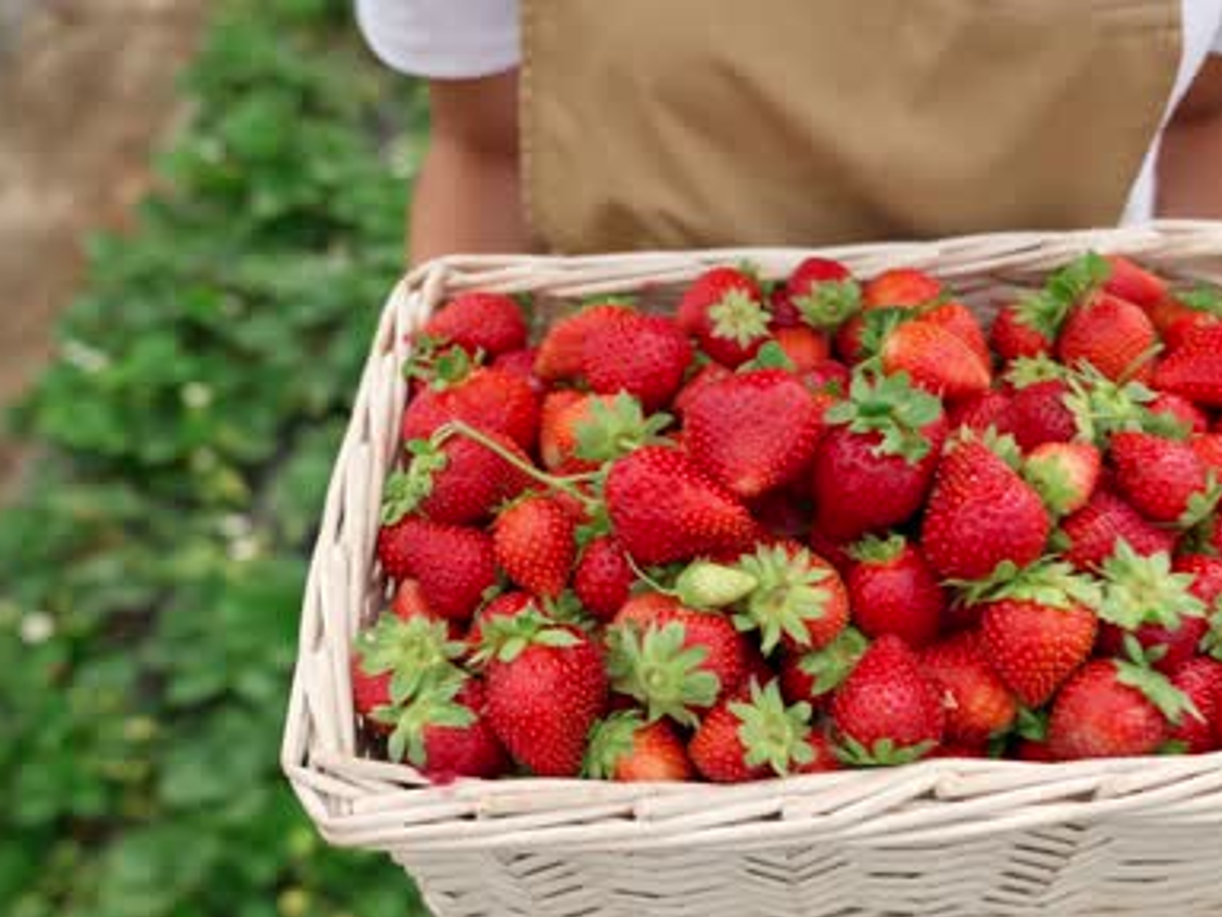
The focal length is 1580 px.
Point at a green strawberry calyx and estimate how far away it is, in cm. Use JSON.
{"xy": [889, 415], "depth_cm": 53.2}
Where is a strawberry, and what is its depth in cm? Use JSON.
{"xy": [876, 456], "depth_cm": 52.6}
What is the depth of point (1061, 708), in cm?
51.5
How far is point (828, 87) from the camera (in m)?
0.612
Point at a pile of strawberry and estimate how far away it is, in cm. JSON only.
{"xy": [860, 533], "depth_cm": 54.7}
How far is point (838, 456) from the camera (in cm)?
53.1
